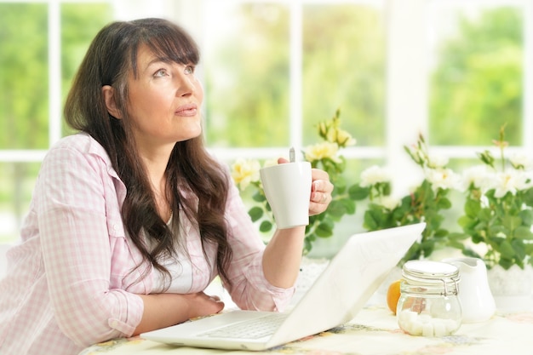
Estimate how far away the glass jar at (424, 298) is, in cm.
203.5
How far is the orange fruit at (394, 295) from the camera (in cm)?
225.0
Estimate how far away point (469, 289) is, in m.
2.200
